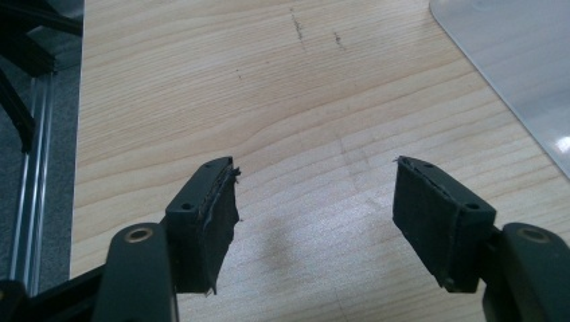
Operator: Distance to point (24, 75) exceeds distance to point (206, 208) by how much?
Robot: 103.4 cm
Operator: Let me check the distance from point (24, 75) to point (297, 192).
Robot: 143.2 cm
Operator: how far away is point (238, 246) from the camera in this shot
Robot: 13.4 cm
